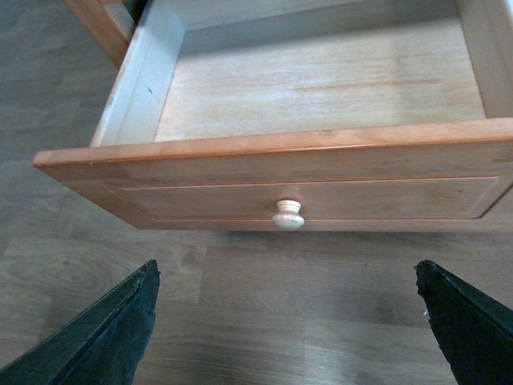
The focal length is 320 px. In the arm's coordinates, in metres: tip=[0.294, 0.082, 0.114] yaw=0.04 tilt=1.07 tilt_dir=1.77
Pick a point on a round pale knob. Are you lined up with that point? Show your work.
Round pale knob: at (287, 220)
Where the gripper would land if lowered straight down: (341, 357)
Gap right in the image ≈ -0.018 m
Gap up in the image ≈ 0.074 m
Image right, in the arm's axes = (cos(yaw), sin(yaw)) = (cos(0.04), sin(0.04)) = (0.999, 0.040)
Image up, in the arm's axes = (-sin(yaw), cos(yaw)) = (-0.040, 0.999)
Move = gap right × image right + gap up × image up = -0.018 × (0.999, 0.040) + 0.074 × (-0.040, 0.999) = (-0.021, 0.073) m
Target = tip + move = (0.294, 0.082) + (-0.021, 0.073) = (0.273, 0.155) m
Length of the move = √((-0.021)² + 0.073²) = 0.076 m
Lined up (within 0.02 m)? 0.076 ≥ 0.02, so no
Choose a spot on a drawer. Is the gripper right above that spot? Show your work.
Drawer: at (361, 111)
Where the gripper would land if lowered straight down: (341, 357)
Gap right in the image ≈ 0.054 m
Gap up in the image ≈ 0.201 m
Image right, in the arm's axes = (cos(yaw), sin(yaw)) = (cos(0.04), sin(0.04)) = (0.999, 0.040)
Image up, in the arm's axes = (-sin(yaw), cos(yaw)) = (-0.040, 0.999)
Move = gap right × image right + gap up × image up = 0.054 × (0.999, 0.040) + 0.201 × (-0.040, 0.999) = (0.046, 0.203) m
Target = tip + move = (0.294, 0.082) + (0.046, 0.203) = (0.340, 0.285) m
Length of the move = √(0.046² + 0.203²) = 0.208 m
Lined up (within 0.02 m)? 0.208 ≥ 0.02, so no
